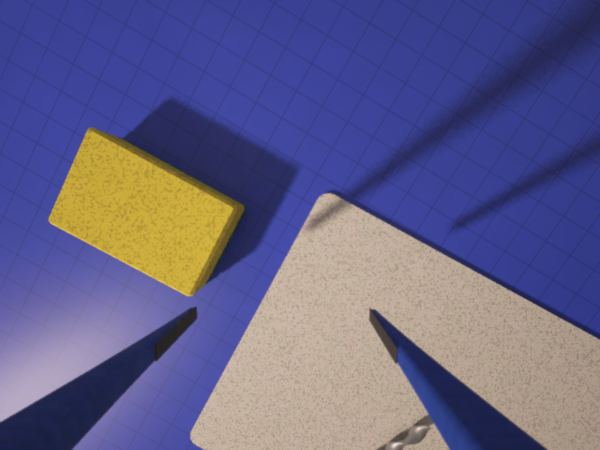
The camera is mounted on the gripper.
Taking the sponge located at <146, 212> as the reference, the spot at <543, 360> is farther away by 3 centimeters.
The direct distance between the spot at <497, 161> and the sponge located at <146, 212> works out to 23 centimeters.
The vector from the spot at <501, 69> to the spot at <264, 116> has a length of 16 centimeters.
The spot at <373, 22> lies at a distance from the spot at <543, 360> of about 27 centimeters.
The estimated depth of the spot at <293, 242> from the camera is 17 centimeters.
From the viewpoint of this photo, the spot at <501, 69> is 15 centimeters away.
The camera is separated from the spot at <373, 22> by 15 centimeters.
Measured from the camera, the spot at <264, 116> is 16 centimeters away.
